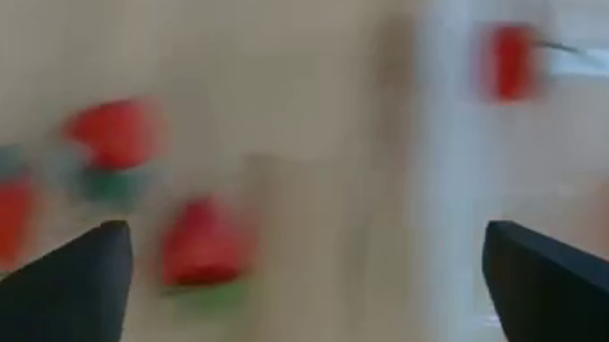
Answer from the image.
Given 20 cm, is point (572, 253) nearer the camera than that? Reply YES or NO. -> YES.
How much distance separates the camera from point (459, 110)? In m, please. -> Maybe 0.254 m.
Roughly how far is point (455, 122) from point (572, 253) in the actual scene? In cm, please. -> About 16.4 cm apart.
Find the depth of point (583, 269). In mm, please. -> 87 mm, roughly.
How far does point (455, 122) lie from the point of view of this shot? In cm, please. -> 25.3 cm, roughly.
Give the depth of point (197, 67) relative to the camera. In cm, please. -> Roughly 23.0 cm.
